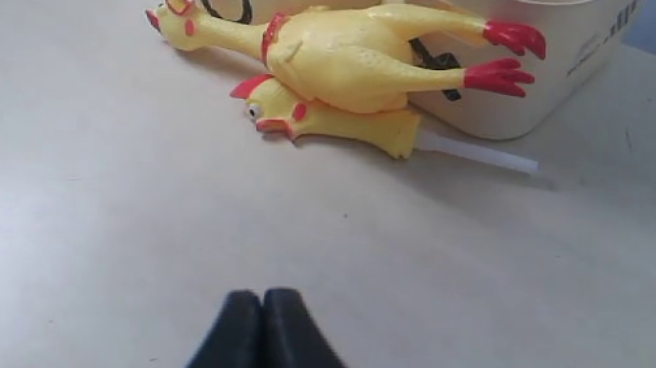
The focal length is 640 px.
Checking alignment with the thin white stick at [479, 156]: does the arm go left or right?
right
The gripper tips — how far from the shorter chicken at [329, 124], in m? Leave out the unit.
0.43
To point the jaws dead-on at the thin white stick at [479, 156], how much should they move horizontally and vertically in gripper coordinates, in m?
right: 0.18, then down: 0.10
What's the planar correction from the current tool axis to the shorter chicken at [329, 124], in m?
right: 0.06, then down: 0.08
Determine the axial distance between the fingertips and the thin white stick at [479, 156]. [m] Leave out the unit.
0.39
